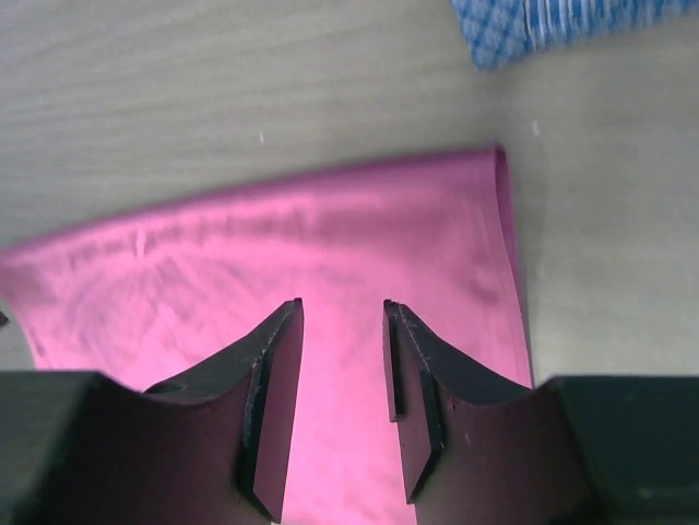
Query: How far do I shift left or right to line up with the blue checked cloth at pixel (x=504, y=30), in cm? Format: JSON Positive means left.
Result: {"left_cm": -6.1}
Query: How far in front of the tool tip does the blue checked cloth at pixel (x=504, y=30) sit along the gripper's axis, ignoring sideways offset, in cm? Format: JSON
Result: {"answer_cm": 9.1}
